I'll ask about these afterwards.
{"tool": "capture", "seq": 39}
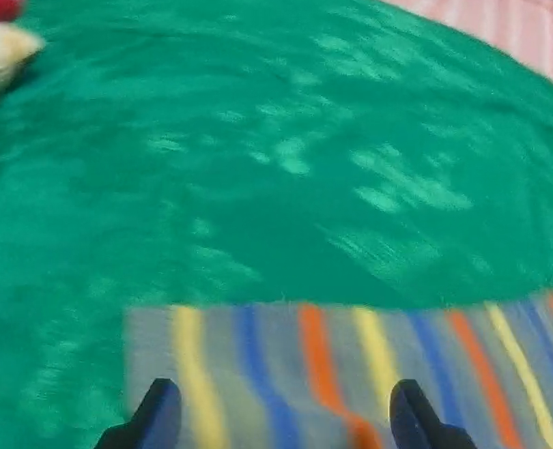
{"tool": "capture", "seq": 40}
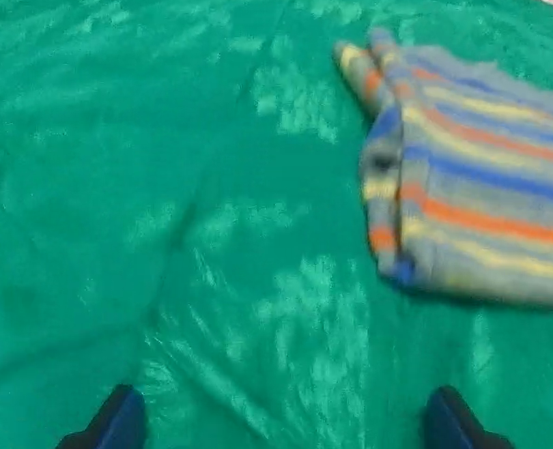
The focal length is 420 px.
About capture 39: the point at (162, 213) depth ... 8.1 inches
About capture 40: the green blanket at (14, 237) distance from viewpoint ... 6.1 inches
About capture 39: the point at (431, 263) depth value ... 8.6 inches
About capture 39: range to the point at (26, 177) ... 8.1 inches
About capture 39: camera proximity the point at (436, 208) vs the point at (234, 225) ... The point at (234, 225)
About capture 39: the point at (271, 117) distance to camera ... 11.5 inches
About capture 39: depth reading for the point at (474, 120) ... 15.5 inches
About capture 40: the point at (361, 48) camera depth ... 12.5 inches
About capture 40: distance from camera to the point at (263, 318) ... 5.4 inches
